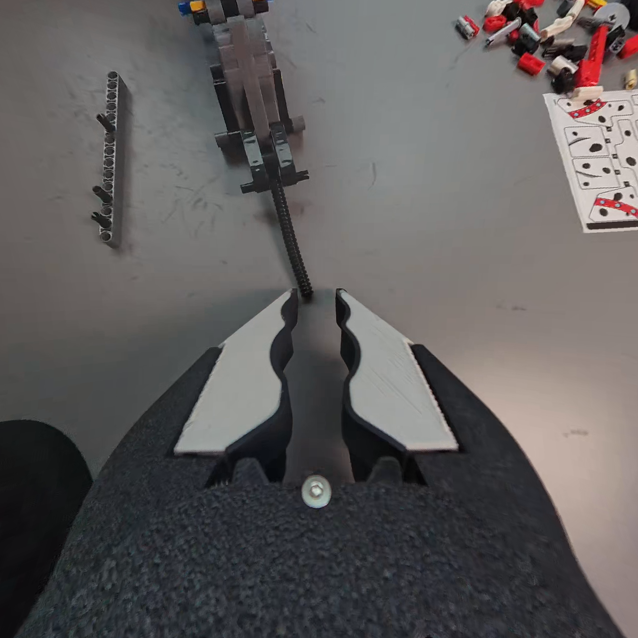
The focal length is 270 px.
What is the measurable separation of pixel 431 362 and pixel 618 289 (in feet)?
0.555

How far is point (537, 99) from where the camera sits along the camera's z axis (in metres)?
0.189

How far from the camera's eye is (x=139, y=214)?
164mm

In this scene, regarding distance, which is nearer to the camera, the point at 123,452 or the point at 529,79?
the point at 123,452

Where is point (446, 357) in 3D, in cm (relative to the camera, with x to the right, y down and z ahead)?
(7.4, 2.2, 15.4)

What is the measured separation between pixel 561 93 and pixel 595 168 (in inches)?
2.37

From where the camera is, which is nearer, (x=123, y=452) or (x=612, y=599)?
(x=123, y=452)

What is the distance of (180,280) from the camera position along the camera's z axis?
15.8cm

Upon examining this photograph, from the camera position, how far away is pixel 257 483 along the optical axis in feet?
0.184

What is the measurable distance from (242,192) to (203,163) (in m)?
0.044

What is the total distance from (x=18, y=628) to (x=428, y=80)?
36.2 cm

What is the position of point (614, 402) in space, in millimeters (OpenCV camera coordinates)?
(168, 48, 152)

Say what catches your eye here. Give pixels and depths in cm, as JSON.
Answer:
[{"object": "sticker sheet", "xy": [600, 159], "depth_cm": 18.1}, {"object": "black spring", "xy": [291, 241], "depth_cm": 15.5}, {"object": "grey chassis", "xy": [248, 86], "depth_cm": 13.5}]

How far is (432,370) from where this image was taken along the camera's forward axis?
0.085 meters

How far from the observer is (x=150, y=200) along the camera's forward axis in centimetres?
16.6

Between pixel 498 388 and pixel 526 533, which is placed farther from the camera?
pixel 498 388

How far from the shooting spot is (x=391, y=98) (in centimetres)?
18.6

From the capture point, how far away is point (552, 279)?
0.540ft
